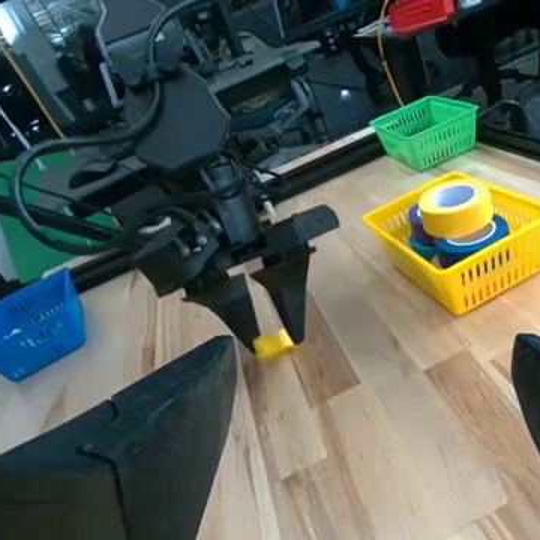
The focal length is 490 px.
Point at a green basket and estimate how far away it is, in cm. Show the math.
Location: (422, 149)
Opposite edges: (386, 149), (476, 111)
Apparent size = sqrt((476 - 386)^2 + (149 - 111)^2) = 98 px
True size ≈ 14.3 cm
Depth = focal length * true size / apparent size = 490 * 14.3 / 98 = 71.5 cm
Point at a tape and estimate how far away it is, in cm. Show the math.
Location: (455, 203)
Opposite edges: (422, 216), (491, 201)
Apparent size = sqrt((491 - 422)^2 + (216 - 201)^2) = 71 px
True size ≈ 5.7 cm
Depth = focal length * true size / apparent size = 490 * 5.7 / 71 = 39.3 cm
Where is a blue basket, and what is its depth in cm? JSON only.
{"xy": [32, 327], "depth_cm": 55.6}
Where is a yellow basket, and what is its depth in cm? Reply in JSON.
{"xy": [495, 269], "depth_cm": 38.5}
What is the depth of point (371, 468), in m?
0.31
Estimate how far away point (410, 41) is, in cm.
249.9
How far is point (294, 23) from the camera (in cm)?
309.2
